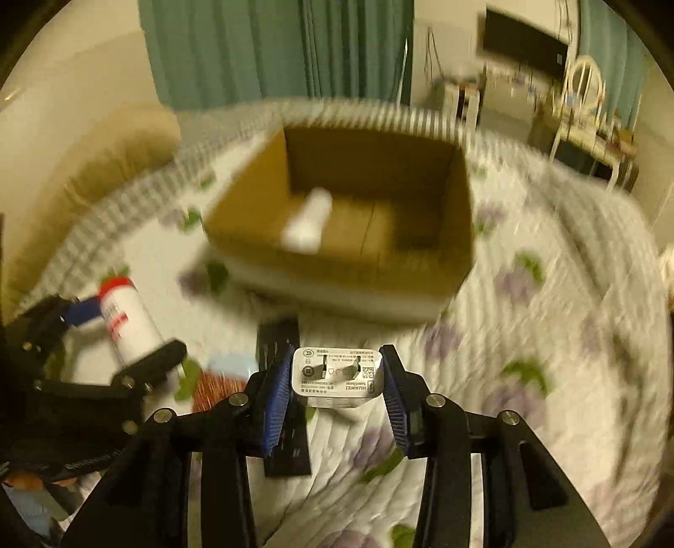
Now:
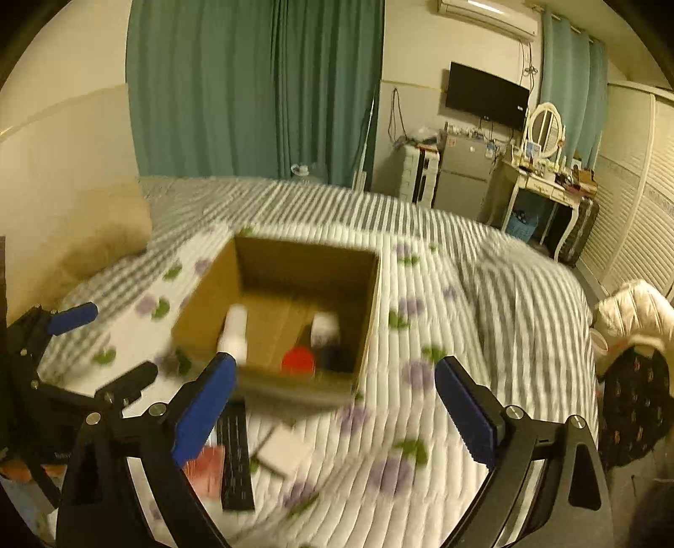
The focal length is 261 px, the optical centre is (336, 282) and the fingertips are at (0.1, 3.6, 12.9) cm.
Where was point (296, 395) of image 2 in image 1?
[372, 304]
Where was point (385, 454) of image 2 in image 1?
[494, 382]
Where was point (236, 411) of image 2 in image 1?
[287, 333]
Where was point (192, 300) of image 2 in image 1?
[233, 188]
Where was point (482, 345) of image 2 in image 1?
[578, 253]
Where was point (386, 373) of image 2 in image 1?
[476, 284]
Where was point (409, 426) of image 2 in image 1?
[518, 347]
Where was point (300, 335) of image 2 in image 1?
[366, 238]
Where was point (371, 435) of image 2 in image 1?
[466, 361]
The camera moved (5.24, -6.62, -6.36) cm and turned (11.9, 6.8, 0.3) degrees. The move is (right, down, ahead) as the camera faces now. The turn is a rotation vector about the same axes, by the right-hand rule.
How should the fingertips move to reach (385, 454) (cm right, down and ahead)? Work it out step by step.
Same point in image 1: (494, 382)
Lens distortion: too large to triangulate
Estimated depth ≈ 21.8 cm
Right of the camera ≈ 4.9 cm
Down from the camera ≈ 17.3 cm
From the fingertips = (right, down, depth) − fingertips = (4.9, 17.3, 21.8) − (0.1, 3.6, 12.9) = (4.8, 13.7, 8.9) cm
Between the fingers? no
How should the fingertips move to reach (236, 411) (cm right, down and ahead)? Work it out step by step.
Same point in image 1: (287, 333)
Lens distortion: too large to triangulate
Estimated depth ≈ 27.9 cm
Right of the camera ≈ -12.5 cm
Down from the camera ≈ 16.0 cm
From the fingertips = (right, down, depth) − fingertips = (-12.5, 16.0, 27.9) − (0.1, 3.6, 12.9) = (-12.6, 12.4, 15.0) cm
Between the fingers? no
